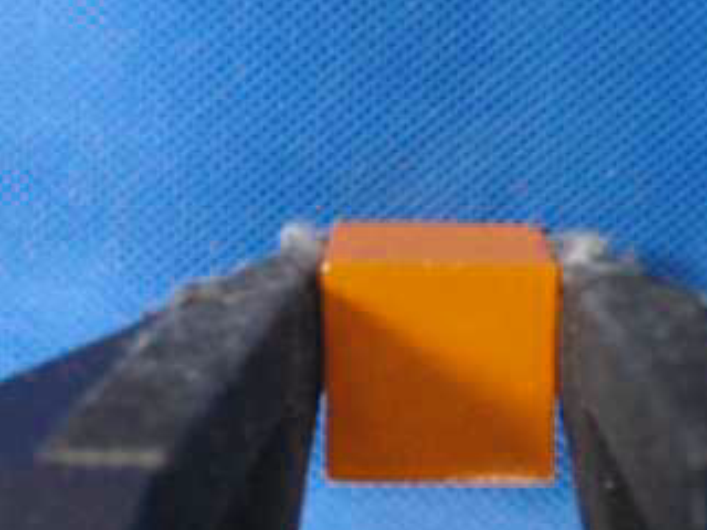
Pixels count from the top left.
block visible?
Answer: yes
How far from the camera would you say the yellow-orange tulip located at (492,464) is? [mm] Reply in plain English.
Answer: I don't see a yellow-orange tulip.
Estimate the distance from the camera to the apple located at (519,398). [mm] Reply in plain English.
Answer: I can't find the apple in this picture.
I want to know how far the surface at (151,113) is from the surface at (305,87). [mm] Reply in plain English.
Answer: ~19 mm
